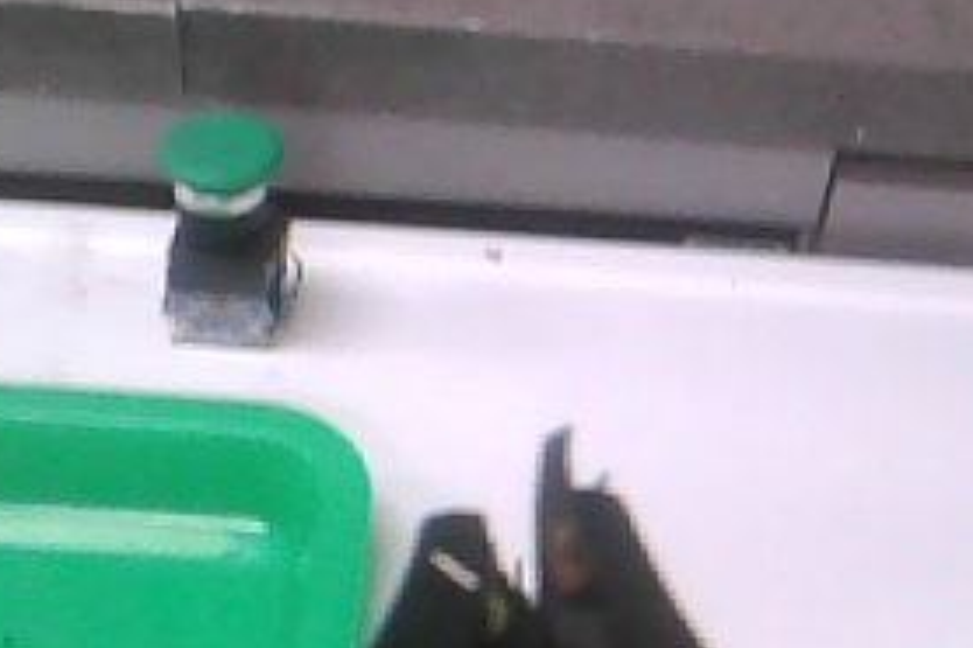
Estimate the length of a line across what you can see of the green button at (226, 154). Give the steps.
Actual size ≈ 3.7 cm
Endpoints: (159, 154), (281, 154)
Size in the image = 281 − 159 = 122 px
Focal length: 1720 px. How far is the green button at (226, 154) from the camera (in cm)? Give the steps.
Distance = focal length × actual size ÷ size in the image = 1720 × 3.7 ÷ 122 = 52.2 cm
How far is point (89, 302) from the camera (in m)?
0.58
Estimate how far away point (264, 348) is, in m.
0.57
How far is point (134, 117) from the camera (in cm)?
60.4
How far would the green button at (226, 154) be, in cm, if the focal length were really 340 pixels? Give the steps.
Distance = focal length × actual size ÷ size in the image = 340 × 3.7 ÷ 122 = 10.3 cm
